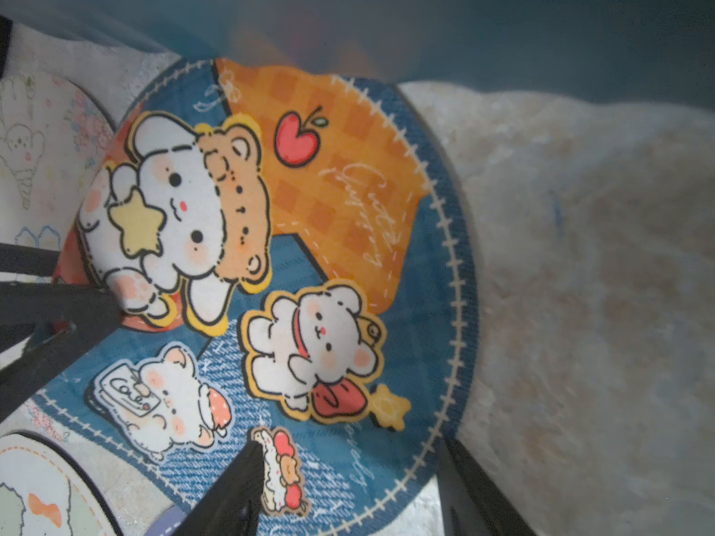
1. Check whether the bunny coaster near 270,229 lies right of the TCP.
No.
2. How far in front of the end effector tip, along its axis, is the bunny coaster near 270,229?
Around 44 mm to go.
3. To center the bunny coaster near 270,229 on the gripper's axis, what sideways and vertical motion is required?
It's 30 mm left and 52 mm up.
